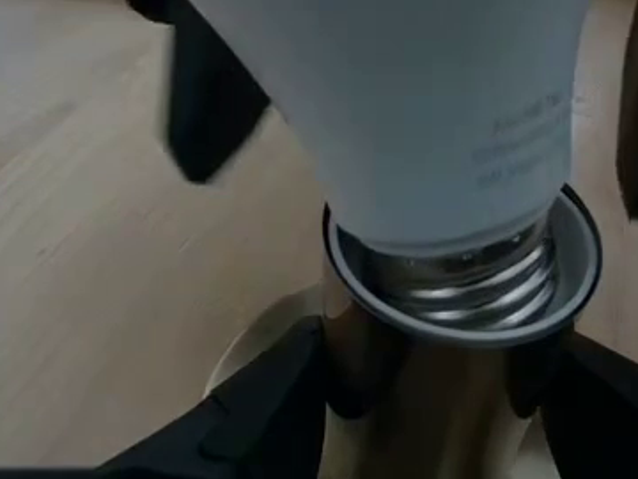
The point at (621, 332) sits 16.0 centimeters from the camera.
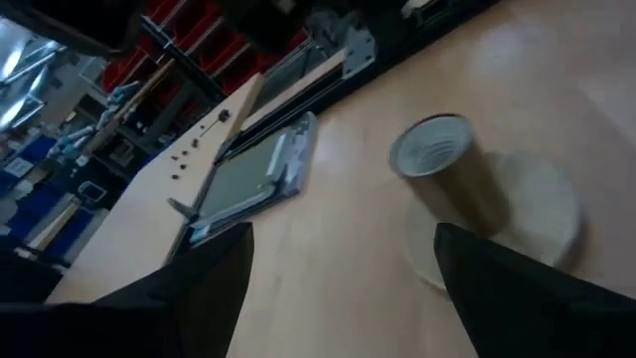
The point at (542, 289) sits 6.5 centimeters from the camera.
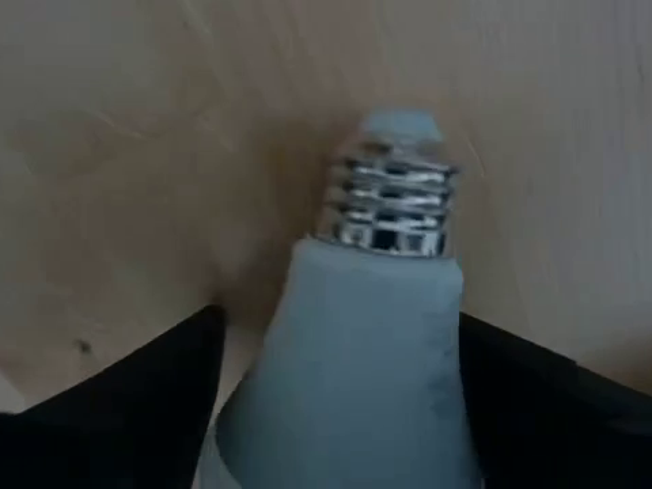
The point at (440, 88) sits 7.9 centimeters from the camera.
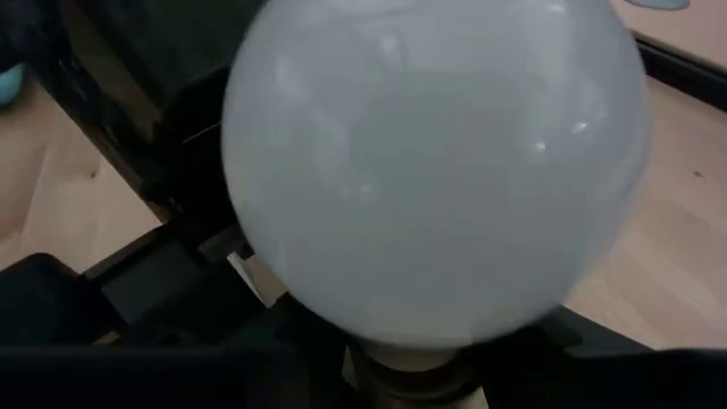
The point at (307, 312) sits 6.9 centimeters from the camera.
